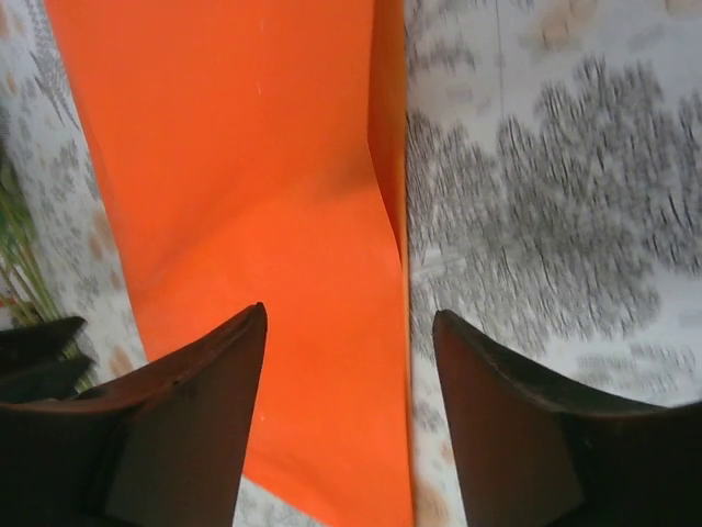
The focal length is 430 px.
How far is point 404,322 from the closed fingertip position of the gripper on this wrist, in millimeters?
55

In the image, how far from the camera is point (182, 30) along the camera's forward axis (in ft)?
0.70

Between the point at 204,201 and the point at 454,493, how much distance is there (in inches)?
8.31

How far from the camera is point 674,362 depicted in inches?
5.28

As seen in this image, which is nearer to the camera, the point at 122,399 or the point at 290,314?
the point at 122,399

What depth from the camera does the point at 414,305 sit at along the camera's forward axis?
0.625 feet

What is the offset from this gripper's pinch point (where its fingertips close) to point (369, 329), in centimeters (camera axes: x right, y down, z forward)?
(1.0, 1.4, 6.3)

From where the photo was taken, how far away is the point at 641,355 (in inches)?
5.48

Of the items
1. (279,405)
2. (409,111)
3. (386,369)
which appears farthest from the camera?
(279,405)

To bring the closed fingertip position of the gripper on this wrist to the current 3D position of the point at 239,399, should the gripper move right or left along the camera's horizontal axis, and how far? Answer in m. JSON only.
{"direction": "left", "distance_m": 0.029}

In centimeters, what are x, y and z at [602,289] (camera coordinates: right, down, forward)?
(8.1, 0.9, 13.9)

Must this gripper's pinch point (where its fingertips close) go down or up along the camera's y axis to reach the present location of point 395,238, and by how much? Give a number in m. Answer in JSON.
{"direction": "up", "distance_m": 0.029}

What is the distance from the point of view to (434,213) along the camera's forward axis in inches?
6.61

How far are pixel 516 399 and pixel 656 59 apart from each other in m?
0.10

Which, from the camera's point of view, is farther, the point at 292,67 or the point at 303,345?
the point at 303,345

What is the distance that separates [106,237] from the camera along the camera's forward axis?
0.37 metres

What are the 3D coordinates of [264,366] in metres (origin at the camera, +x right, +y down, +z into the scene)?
(-0.058, 0.068, 0.281)

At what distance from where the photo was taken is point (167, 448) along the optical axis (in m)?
0.07

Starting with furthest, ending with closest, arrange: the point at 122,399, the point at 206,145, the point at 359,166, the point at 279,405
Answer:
the point at 279,405 > the point at 206,145 > the point at 359,166 > the point at 122,399

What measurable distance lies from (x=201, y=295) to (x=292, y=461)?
0.13 metres

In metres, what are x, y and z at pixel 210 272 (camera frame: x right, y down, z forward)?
(-0.093, 0.007, 0.281)

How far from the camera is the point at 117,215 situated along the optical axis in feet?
1.09

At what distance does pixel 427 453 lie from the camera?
0.22 meters

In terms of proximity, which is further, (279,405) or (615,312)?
(279,405)

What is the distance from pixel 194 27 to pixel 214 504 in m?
0.21

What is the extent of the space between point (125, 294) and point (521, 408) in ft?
1.31

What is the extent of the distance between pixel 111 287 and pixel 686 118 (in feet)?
1.45
